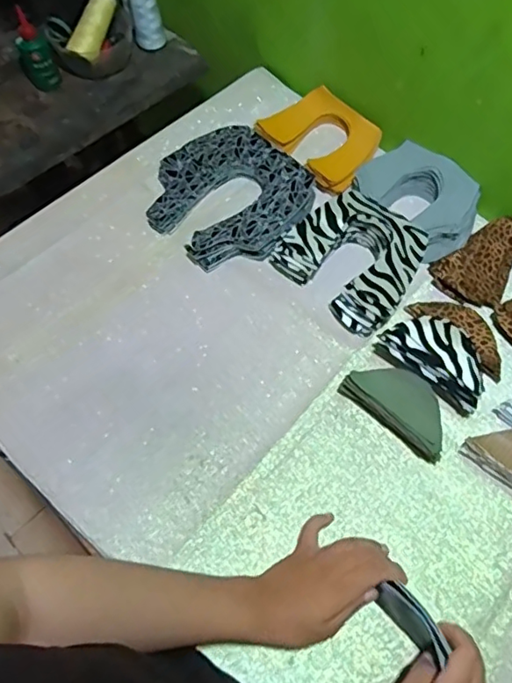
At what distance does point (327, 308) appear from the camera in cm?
66.6

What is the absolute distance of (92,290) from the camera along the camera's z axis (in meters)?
0.69

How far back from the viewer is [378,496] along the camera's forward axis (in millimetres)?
576

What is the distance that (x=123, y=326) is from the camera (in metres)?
0.68

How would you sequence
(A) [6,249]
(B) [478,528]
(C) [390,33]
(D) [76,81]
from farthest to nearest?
1. (D) [76,81]
2. (A) [6,249]
3. (C) [390,33]
4. (B) [478,528]

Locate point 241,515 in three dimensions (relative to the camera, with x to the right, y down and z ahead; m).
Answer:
(-0.013, 0.170, 0.573)

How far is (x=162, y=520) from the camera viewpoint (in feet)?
1.88

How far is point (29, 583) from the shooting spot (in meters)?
0.39

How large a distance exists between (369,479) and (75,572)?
0.29 meters

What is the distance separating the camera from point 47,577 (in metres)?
0.40

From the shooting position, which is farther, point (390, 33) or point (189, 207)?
point (189, 207)

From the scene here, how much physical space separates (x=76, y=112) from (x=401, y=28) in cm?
49.6

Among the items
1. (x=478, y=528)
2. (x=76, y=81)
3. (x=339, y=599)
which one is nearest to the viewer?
(x=339, y=599)

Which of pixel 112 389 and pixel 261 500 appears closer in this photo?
pixel 261 500

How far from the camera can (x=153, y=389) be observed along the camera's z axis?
25.13 inches

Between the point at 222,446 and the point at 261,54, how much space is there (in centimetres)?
59.1

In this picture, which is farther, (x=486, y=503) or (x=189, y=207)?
(x=189, y=207)

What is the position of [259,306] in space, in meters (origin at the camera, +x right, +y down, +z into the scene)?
(0.005, -0.043, 0.679)

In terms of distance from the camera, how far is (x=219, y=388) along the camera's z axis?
0.63 m

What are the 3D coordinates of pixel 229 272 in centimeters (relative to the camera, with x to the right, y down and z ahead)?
(-3.2, -8.6, 69.5)

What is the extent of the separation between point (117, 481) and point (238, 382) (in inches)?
6.22

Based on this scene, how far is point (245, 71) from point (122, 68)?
19.2cm

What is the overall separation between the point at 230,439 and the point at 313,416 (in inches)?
3.63
